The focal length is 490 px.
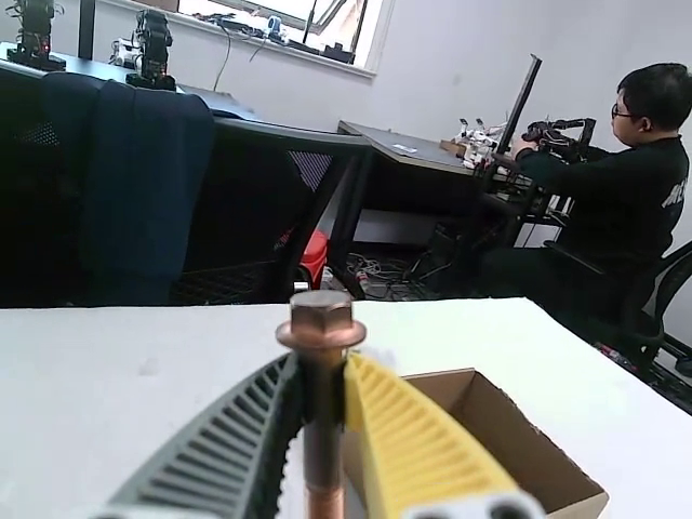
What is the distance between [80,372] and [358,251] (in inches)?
98.04

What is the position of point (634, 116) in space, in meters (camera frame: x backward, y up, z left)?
(-1.536, 0.457, -0.898)

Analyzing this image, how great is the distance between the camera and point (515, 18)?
10.162 ft

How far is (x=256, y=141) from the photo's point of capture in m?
0.684

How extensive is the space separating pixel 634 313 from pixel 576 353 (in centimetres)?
105.1

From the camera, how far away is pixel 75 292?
27.76 inches

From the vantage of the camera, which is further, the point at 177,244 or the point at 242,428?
the point at 177,244

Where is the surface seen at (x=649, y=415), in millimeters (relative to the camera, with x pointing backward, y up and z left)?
(-715, -225, -441)

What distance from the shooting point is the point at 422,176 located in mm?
2785

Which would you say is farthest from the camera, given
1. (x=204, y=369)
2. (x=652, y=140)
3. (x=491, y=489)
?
(x=652, y=140)

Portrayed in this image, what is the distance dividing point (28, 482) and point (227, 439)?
37.0 centimetres

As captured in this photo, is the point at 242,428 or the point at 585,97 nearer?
the point at 242,428

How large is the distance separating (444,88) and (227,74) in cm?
136.9

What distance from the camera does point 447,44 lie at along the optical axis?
3020 mm

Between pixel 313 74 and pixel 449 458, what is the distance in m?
2.936

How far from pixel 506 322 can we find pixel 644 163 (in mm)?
995

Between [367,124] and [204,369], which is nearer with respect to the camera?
[204,369]

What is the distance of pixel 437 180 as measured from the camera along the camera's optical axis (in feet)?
9.289

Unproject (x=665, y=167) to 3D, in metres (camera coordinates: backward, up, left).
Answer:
(-1.502, 0.291, -0.975)

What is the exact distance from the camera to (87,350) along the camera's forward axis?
522mm

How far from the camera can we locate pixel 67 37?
6.943 feet

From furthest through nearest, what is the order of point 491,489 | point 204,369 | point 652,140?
point 652,140 > point 204,369 > point 491,489

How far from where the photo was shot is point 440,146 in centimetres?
300.0
